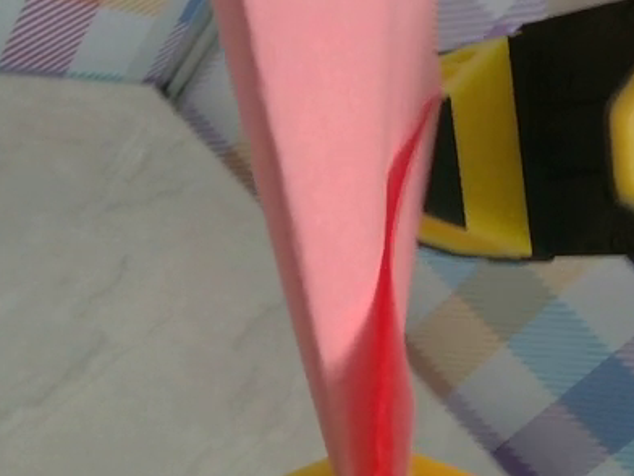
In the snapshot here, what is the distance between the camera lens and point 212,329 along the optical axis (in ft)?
1.879

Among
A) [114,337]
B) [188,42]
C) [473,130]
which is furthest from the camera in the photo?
[188,42]

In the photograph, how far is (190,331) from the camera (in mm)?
554

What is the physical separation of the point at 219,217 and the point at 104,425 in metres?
0.315

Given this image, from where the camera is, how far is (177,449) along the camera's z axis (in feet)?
1.504

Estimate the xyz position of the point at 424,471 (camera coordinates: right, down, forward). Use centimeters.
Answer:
(1.4, 3.0, 8.0)

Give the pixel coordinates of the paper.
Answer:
(332, 97)

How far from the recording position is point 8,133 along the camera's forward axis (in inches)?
23.77

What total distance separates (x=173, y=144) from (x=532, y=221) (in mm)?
651

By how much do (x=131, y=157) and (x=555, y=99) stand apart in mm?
585

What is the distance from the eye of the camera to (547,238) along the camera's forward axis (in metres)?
0.175

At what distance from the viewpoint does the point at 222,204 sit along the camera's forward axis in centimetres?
74.0

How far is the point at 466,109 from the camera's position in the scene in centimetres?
14.1

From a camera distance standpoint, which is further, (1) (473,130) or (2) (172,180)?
(2) (172,180)

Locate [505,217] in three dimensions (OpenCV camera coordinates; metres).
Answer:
(0.047, -0.005, 0.156)

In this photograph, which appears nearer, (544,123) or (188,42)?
(544,123)

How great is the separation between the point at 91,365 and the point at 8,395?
0.064 meters

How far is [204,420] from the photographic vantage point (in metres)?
0.492
